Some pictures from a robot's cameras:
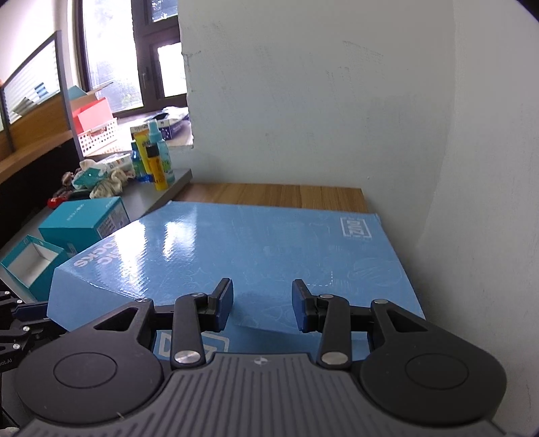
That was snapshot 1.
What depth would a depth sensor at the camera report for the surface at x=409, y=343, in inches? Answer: The range from the camera to the surface at x=409, y=343 is 2.3in.
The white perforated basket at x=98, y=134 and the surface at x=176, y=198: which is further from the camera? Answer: In this photo, of the white perforated basket at x=98, y=134 and the surface at x=176, y=198, the more distant one is the white perforated basket at x=98, y=134.
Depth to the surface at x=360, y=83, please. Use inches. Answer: The surface at x=360, y=83 has a depth from the camera of 15.8in.
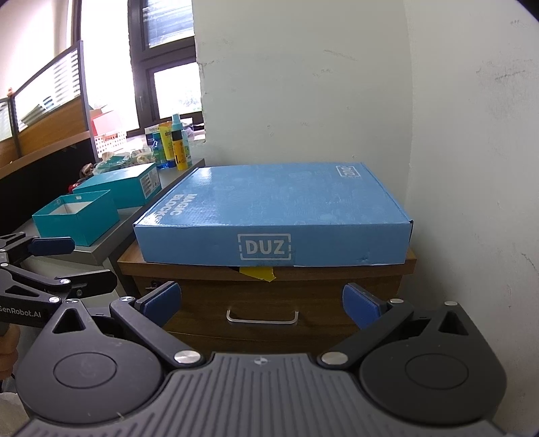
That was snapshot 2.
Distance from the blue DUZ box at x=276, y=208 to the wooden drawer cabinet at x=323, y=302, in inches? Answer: The blue DUZ box at x=276, y=208 lies at a distance from the wooden drawer cabinet at x=323, y=302 of about 5.7in.
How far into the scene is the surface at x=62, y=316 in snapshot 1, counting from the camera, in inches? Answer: The camera sees the surface at x=62, y=316 in snapshot 1 at a depth of 6.4in.
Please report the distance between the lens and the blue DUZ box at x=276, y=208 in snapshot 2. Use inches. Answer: The photo places the blue DUZ box at x=276, y=208 in snapshot 2 at a depth of 11.6in.
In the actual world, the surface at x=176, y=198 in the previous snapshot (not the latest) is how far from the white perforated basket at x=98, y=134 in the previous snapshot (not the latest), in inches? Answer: The direct distance between the surface at x=176, y=198 in the previous snapshot (not the latest) and the white perforated basket at x=98, y=134 in the previous snapshot (not the latest) works out to 19.2in.
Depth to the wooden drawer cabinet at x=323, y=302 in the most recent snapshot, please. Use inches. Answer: The wooden drawer cabinet at x=323, y=302 in the most recent snapshot lies at roughly 12.8in from the camera.
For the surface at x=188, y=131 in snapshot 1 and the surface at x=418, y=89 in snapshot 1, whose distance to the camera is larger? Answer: In terms of distance to the camera, between the surface at x=188, y=131 in snapshot 1 and the surface at x=418, y=89 in snapshot 1 the larger belongs to the surface at x=188, y=131 in snapshot 1.
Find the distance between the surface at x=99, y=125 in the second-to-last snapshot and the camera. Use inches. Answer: The surface at x=99, y=125 in the second-to-last snapshot appears at a camera distance of 27.1in.
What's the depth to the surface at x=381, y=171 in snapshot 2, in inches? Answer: Looking through the camera, the surface at x=381, y=171 in snapshot 2 is about 25.1in away.
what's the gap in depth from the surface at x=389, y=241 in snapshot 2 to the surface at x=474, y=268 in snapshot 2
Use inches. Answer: How much farther the surface at x=474, y=268 in snapshot 2 is than the surface at x=389, y=241 in snapshot 2 from the camera: 2.8in.
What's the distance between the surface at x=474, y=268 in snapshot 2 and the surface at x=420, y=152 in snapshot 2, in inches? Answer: The surface at x=474, y=268 in snapshot 2 and the surface at x=420, y=152 in snapshot 2 are 13.2in apart.
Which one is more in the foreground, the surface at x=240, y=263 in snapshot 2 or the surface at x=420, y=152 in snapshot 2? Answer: Measured from the camera, the closer of the surface at x=240, y=263 in snapshot 2 and the surface at x=420, y=152 in snapshot 2 is the surface at x=240, y=263 in snapshot 2.
